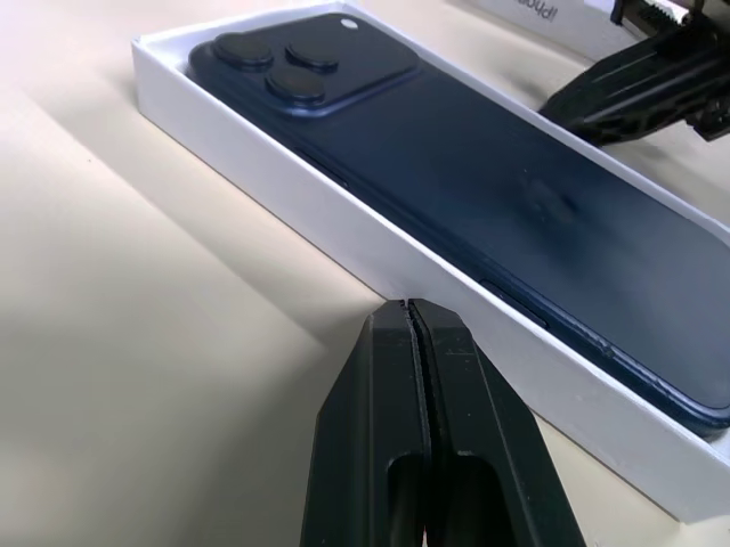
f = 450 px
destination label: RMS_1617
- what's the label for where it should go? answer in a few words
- RMS_1617
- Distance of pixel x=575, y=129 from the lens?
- 6.7 inches
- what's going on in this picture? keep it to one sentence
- a dark blue phone with three camera lenses lies face down in a white box on a pale surface, with a black gripper in front and another black gripper-like device on the far side.
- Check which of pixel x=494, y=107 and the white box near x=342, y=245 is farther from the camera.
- pixel x=494, y=107
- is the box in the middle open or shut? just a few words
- open, with no lid on
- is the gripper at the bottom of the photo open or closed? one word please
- closed
